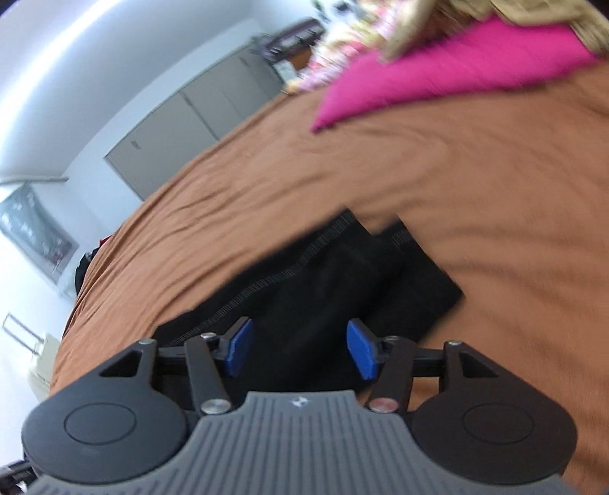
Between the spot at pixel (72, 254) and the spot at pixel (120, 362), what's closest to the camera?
Looks like the spot at pixel (120, 362).

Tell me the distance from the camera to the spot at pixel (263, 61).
252.4 cm, roughly.

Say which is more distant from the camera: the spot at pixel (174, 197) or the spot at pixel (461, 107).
It's the spot at pixel (174, 197).

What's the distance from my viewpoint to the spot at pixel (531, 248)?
Roughly 17.2 cm from the viewpoint.

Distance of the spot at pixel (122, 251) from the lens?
Roughly 83.6 cm.

